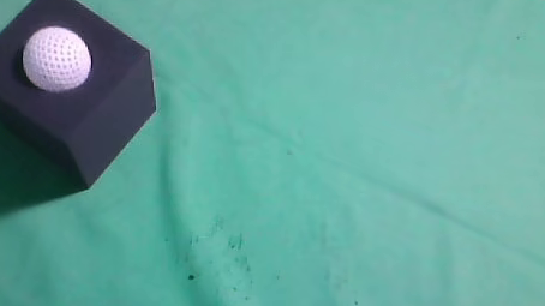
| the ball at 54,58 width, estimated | 0.04 m |
